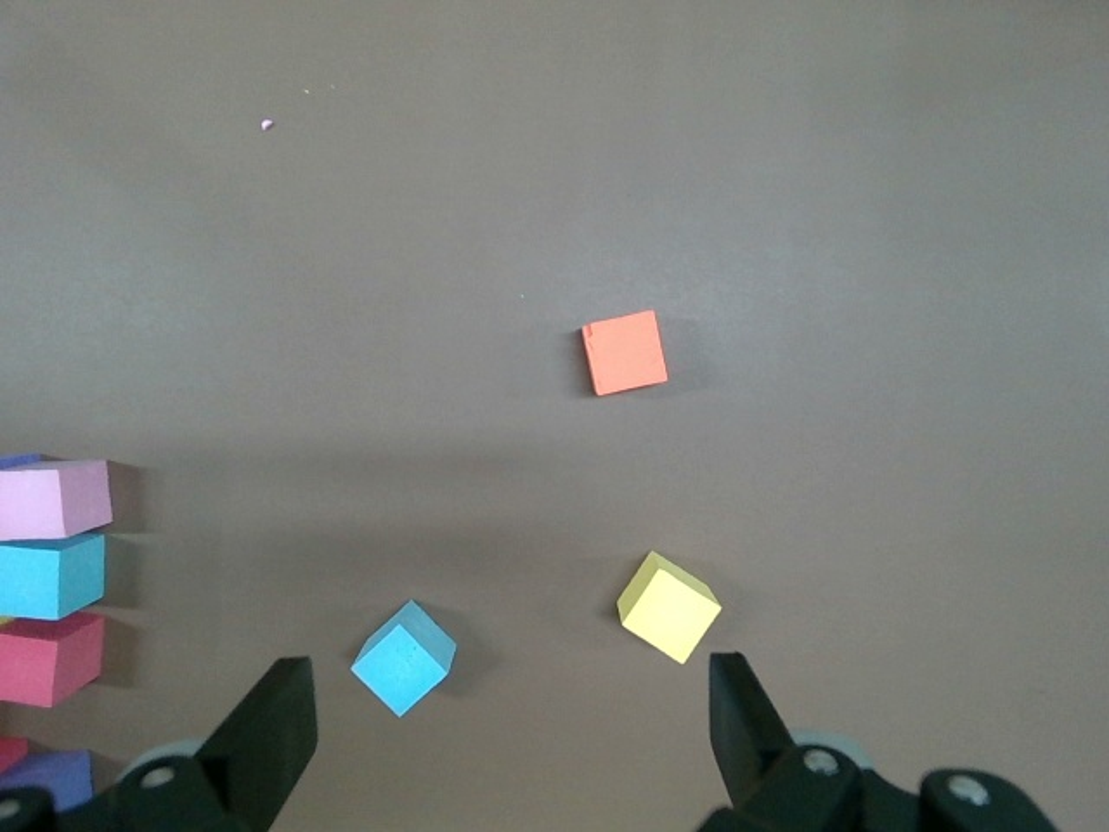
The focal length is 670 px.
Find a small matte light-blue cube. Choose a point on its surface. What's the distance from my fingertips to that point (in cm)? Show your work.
Where the fingertips would meet: at (514, 663), depth ≈ 16.4 cm
Small matte light-blue cube: at (406, 657), depth ≈ 56.9 cm
Ahead = object depth − fingertip depth = 56.9 − 16.4 = 40.5 cm
Right of the fingertips ≈ -11.9 cm
Down from the fingertips ≈ 14.4 cm
Distance = √(ahead² + right² + down²) = √(40.5² + (-11.9)² + 14.4²) = 44.6 cm
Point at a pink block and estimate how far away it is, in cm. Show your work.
Position in the image: (47, 657)
Edge pixels: (51, 623), (51, 704)
Size in pixels = 704 − 623 = 81 px
Actual size ≈ 6.8 cm
Depth = focal length × actual size ÷ size in pixels = 670 × 6.8 ÷ 81 = 56.2 cm
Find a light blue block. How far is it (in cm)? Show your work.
Position in the image: (52, 579)
Edge pixels: (52, 541), (52, 619)
Size in pixels = 619 − 541 = 78 px
Actual size ≈ 6.6 cm
Depth = focal length × actual size ÷ size in pixels = 670 × 6.6 ÷ 78 = 56.7 cm
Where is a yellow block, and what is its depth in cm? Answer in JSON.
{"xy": [667, 607], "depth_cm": 56.4}
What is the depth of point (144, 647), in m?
0.632
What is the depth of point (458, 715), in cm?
63.5
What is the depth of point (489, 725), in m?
0.636
